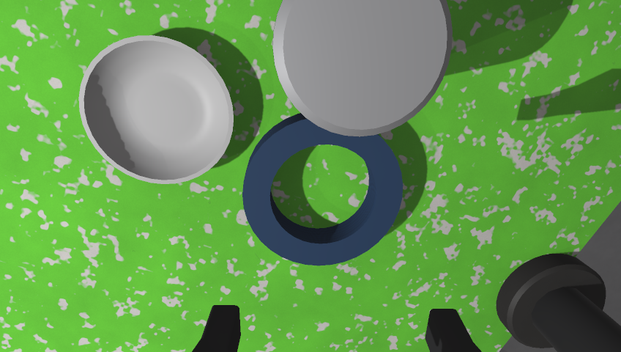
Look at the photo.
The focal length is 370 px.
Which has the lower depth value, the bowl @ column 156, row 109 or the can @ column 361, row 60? Looking at the bowl @ column 156, row 109 and the can @ column 361, row 60, what sits nearer the lens is the can.
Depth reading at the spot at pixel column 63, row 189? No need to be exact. From the viewpoint of this photo, the spot at pixel column 63, row 189 is 27 cm away.
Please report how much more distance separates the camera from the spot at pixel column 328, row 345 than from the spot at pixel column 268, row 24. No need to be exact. The depth offset of the spot at pixel column 328, row 345 relative to the spot at pixel column 268, row 24 is 10 cm.
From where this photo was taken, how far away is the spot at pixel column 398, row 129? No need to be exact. The z-distance from the camera to the spot at pixel column 398, row 129 is 27 cm.
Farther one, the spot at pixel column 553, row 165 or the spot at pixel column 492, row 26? Comparing the spot at pixel column 492, row 26 and the spot at pixel column 553, row 165, the more distant object is the spot at pixel column 553, row 165.
